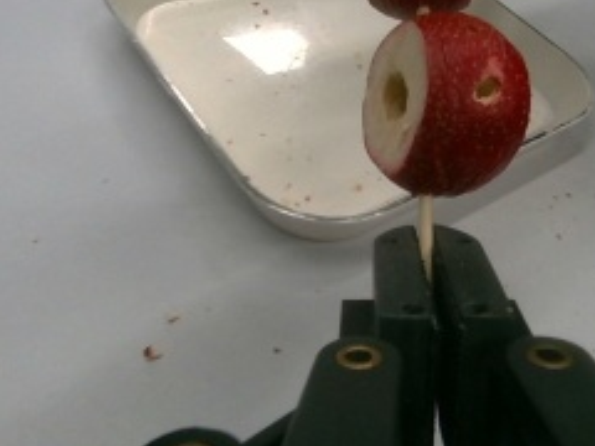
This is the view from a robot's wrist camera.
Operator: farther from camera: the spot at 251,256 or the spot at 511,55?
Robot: The spot at 251,256.
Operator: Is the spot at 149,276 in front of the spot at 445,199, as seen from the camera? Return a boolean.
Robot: True
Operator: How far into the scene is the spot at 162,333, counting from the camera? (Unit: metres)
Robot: 0.144 m.
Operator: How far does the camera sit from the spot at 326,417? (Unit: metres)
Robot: 0.059 m.
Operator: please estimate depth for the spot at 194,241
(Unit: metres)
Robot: 0.162 m.
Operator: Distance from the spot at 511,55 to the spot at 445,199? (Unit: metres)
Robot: 0.107 m.
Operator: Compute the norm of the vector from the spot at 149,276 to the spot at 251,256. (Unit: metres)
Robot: 0.028 m.
